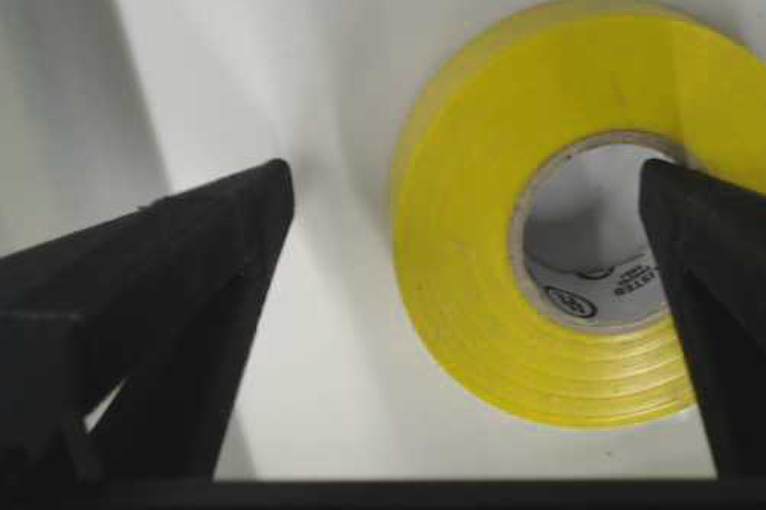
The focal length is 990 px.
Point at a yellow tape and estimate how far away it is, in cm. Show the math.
Position in the image: (460, 252)
Edge pixels: (461, 384), (709, 30)
Span in the image = √((709 - 461)² + (384 - 30)²) = 432 px
Real span ≈ 7.2 cm
Distance from the camera = focal length · real span / span in the image = 990 · 7.2 / 432 = 16.5 cm
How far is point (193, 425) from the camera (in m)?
0.123
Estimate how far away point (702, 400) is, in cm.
13.2
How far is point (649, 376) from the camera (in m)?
0.173
